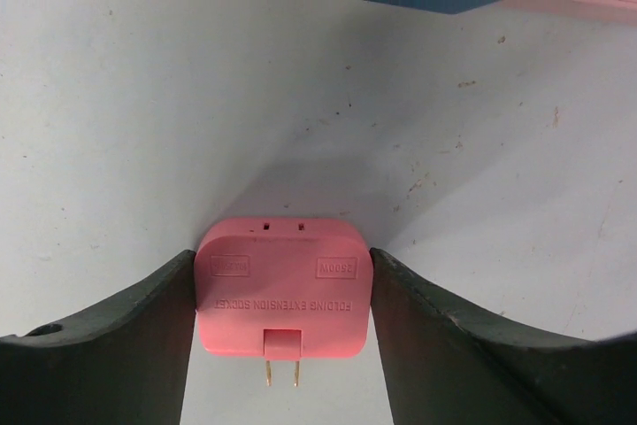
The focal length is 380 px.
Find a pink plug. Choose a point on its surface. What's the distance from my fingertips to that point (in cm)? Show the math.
Where the fingertips would meet: pixel (284, 257), depth ≈ 14.9 cm
Pink plug: pixel (283, 269), depth ≈ 13.2 cm
Ahead = object depth − fingertip depth = 13.2 − 14.9 = -1.7 cm
Right of the fingertips ≈ 0.0 cm
Down from the fingertips ≈ 0.2 cm
Total distance = √(ahead² + right² + down²) = √((-1.7)² + 0.0² + 0.2²) = 1.7 cm
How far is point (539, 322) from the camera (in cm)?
17.0
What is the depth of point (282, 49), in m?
0.127
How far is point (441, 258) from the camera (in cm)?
15.7
